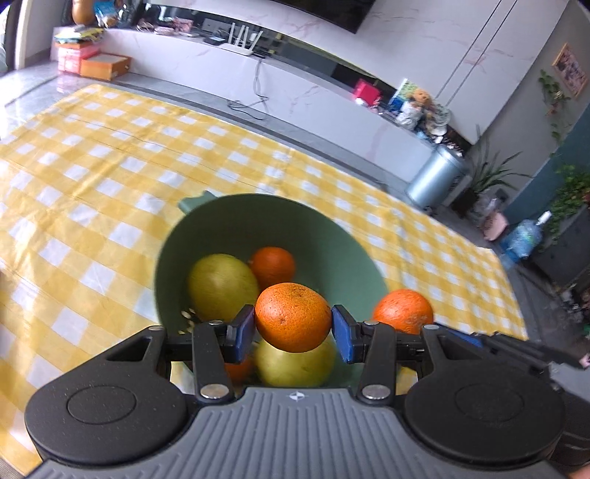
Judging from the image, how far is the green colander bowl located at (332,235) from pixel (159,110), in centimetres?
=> 40.6
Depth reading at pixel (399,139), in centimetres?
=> 155.6
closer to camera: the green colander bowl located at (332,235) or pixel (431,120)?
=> green colander bowl located at (332,235)
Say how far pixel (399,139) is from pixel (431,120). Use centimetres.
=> 33.8
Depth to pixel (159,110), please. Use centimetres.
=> 42.3
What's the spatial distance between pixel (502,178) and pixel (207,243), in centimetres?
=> 243.2
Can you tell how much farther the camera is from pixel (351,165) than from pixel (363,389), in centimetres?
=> 147.2
